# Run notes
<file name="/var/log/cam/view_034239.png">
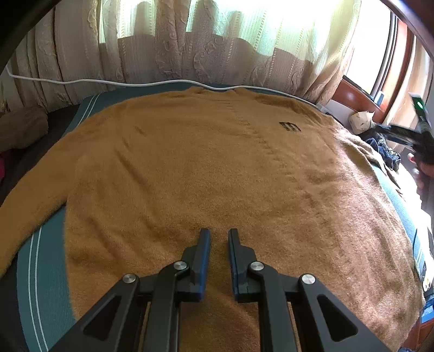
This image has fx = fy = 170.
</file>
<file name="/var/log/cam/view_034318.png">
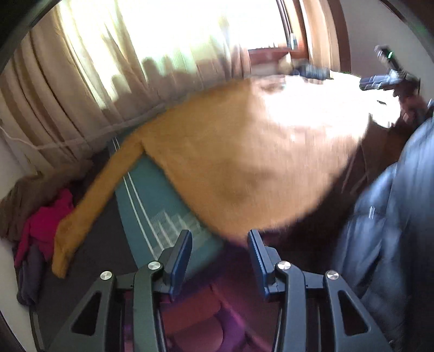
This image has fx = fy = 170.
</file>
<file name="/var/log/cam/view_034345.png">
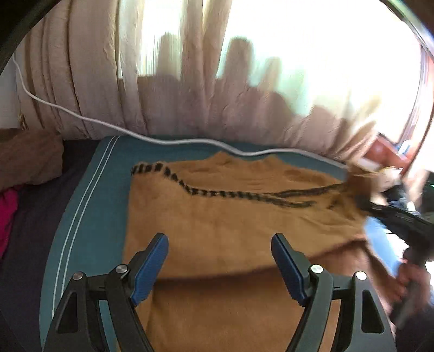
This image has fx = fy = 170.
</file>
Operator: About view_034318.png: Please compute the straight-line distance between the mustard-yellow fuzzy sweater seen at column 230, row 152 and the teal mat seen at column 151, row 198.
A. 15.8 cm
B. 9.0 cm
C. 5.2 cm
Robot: A
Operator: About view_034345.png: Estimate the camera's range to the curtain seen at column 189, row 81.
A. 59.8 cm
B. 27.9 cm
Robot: B
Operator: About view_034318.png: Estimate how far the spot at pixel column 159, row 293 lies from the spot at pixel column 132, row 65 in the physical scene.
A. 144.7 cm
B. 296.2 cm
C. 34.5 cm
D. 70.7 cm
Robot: D
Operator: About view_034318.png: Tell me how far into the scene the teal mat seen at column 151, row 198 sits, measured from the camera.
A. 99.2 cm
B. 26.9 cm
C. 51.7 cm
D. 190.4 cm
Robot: B
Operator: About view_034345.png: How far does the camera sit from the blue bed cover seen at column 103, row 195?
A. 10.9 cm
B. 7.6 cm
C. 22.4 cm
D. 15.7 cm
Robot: C
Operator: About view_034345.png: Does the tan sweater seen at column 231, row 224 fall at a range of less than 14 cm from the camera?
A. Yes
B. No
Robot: B
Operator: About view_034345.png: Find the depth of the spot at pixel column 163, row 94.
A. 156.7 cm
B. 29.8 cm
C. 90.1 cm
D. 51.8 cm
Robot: B
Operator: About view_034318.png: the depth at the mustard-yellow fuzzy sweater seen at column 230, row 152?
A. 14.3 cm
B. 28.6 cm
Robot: B
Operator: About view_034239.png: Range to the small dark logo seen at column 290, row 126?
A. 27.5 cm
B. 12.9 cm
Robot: A
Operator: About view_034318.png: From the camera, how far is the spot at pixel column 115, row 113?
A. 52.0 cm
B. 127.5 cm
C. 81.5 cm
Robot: A
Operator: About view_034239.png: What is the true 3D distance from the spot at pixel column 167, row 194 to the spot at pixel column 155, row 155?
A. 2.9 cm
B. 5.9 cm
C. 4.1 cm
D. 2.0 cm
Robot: B
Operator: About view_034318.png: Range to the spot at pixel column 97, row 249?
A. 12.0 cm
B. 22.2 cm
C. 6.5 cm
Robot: B
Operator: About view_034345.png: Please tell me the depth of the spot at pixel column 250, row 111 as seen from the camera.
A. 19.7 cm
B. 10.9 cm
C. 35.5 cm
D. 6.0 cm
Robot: C
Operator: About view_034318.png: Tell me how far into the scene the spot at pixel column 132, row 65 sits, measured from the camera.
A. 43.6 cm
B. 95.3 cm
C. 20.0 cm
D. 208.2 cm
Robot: A
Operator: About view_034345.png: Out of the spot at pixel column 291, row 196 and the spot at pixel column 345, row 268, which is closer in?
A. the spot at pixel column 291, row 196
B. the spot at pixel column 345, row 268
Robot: B
